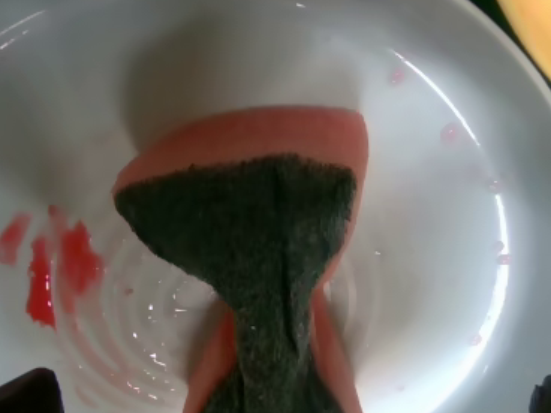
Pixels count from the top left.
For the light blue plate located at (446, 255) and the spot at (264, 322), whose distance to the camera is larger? The light blue plate located at (446, 255)
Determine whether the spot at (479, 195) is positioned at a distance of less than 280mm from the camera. Yes
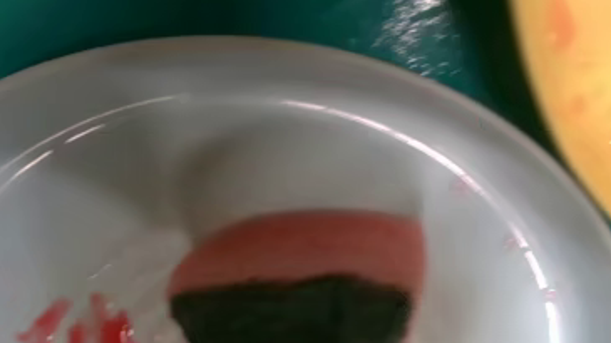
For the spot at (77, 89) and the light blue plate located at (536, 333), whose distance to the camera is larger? The light blue plate located at (536, 333)
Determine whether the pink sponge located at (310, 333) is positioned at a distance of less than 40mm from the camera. No
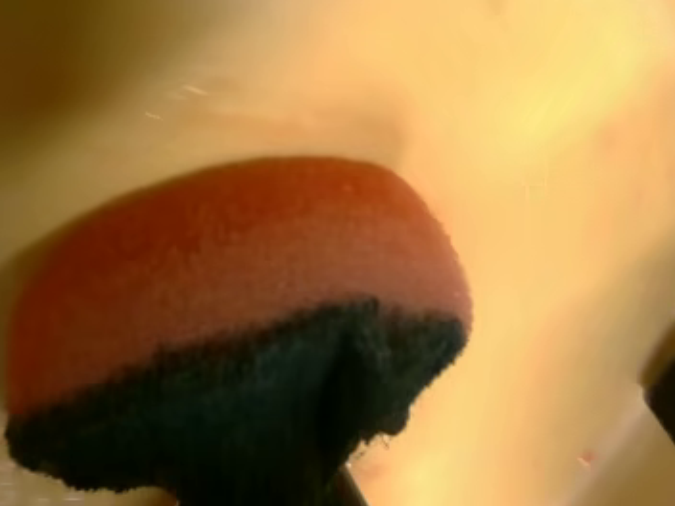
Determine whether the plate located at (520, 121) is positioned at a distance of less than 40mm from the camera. No
